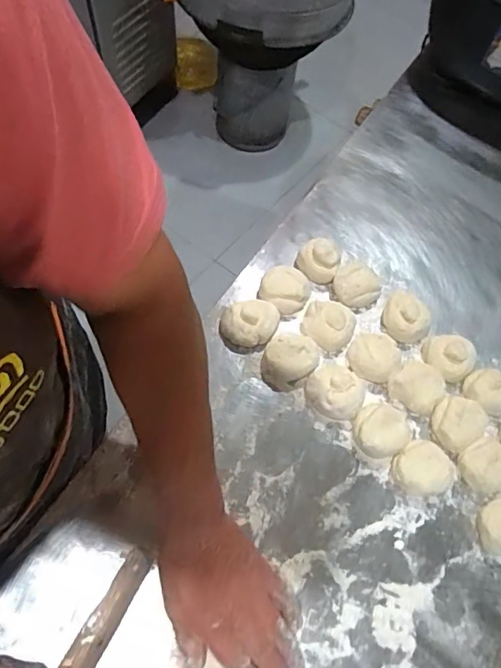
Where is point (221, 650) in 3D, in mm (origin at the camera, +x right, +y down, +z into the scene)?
(-22, 262, 412)

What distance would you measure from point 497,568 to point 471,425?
0.452 feet

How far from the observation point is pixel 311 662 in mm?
437

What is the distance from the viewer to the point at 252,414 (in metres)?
0.524

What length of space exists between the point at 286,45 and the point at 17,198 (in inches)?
45.87

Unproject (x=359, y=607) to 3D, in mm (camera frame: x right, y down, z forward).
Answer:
(105, 254, 455)

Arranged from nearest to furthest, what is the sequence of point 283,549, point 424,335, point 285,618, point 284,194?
point 285,618, point 283,549, point 424,335, point 284,194

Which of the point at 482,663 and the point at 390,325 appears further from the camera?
the point at 390,325

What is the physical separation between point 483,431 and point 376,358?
0.440ft

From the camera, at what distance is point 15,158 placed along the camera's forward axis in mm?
189

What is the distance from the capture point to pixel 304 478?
1.635ft

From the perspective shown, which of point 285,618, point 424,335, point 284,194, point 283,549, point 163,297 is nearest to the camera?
point 163,297

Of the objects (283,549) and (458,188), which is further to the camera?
(458,188)

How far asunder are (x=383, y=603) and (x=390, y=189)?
0.506m

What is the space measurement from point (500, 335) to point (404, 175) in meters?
0.265

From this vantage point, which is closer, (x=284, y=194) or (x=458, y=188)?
(x=458, y=188)

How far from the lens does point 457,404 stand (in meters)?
0.514

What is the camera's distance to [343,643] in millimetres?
444

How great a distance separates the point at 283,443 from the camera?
0.512 meters

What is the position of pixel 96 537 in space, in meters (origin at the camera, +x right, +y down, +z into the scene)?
(-0.144, 0.193, 0.474)

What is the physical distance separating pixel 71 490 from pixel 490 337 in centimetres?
49.3

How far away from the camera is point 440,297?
59.1cm

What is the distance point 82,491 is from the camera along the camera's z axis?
0.481 metres
